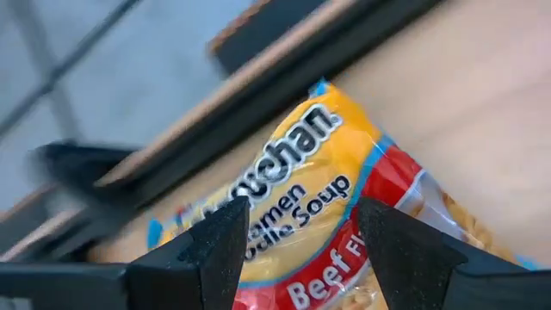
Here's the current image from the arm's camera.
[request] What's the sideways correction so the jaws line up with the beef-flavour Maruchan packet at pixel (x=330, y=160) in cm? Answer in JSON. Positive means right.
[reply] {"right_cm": 0.9}
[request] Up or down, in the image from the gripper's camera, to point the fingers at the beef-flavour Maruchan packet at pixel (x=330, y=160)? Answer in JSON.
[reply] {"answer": "up"}
